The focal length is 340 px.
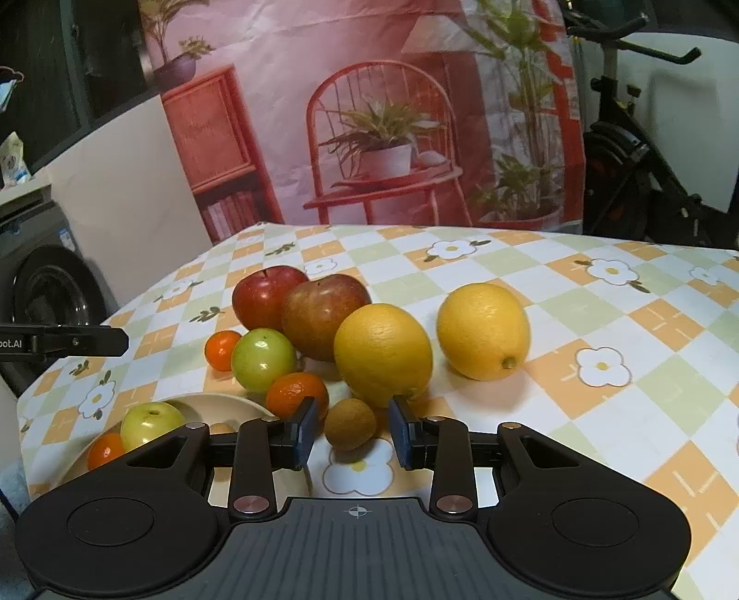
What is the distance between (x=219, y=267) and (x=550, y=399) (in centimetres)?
48.5

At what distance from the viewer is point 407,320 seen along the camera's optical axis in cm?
19.1

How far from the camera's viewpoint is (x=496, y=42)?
0.693m

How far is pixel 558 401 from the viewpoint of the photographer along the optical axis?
172mm

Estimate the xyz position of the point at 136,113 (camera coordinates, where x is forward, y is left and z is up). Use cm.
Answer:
(86.9, 76.6, 74.1)

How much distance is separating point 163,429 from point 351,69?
35.36 inches

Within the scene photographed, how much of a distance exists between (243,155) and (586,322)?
84.4 centimetres

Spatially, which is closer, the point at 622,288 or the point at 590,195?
the point at 622,288

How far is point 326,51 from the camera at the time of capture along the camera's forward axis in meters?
0.674

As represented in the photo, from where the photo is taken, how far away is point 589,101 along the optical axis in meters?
0.825

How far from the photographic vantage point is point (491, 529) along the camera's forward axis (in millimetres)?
48

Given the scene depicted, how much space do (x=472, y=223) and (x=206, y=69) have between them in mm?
886

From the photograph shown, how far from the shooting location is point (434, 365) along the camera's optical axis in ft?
0.744

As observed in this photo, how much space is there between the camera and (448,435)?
0.088 metres

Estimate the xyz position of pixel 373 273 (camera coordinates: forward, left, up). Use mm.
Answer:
(365, -21, 53)

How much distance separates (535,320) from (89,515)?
10.73 inches

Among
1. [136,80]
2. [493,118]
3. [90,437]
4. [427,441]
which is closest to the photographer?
[427,441]

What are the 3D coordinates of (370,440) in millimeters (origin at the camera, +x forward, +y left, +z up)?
(188, -9, -66)

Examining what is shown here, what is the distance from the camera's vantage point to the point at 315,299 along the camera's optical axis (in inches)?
8.90

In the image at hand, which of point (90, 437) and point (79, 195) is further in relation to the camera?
point (79, 195)

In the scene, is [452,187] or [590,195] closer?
[452,187]

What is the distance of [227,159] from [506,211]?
84.4cm

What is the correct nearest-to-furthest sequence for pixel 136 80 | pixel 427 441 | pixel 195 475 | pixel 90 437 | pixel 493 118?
pixel 195 475, pixel 427 441, pixel 90 437, pixel 493 118, pixel 136 80
